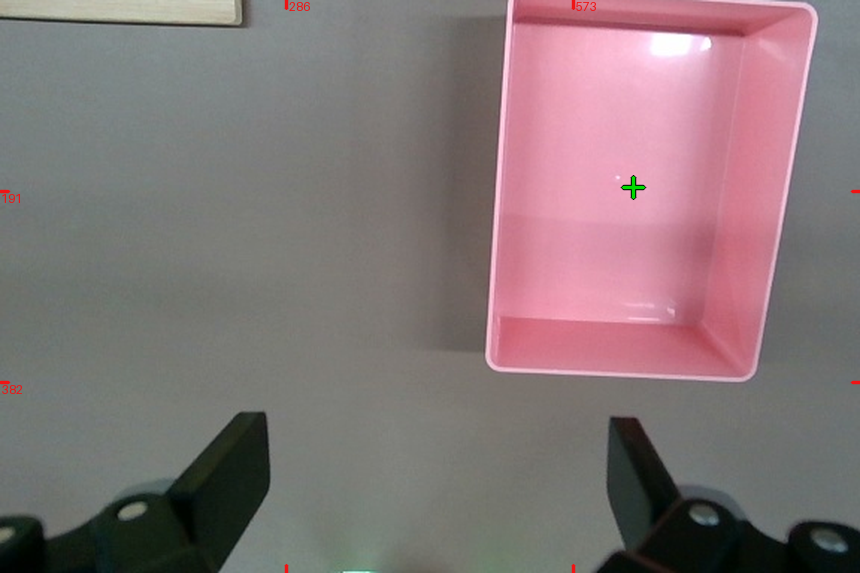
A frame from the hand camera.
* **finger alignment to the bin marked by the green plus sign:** 16.5 cm right, then 4.2 cm up
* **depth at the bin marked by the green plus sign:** 57.2 cm
